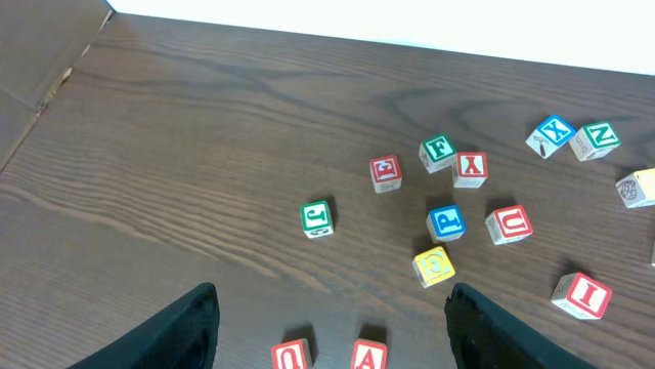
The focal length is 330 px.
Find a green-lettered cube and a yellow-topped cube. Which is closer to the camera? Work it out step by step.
Green-lettered cube: pixel (314, 211), depth: about 36.4 cm
Yellow-topped cube: pixel (433, 267), depth: about 32.6 cm
Compare the depths: 32.6 < 36.4
Closer to the camera: yellow-topped cube
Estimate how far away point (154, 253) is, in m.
0.40
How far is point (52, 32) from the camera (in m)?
0.51
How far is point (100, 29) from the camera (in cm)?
57.6
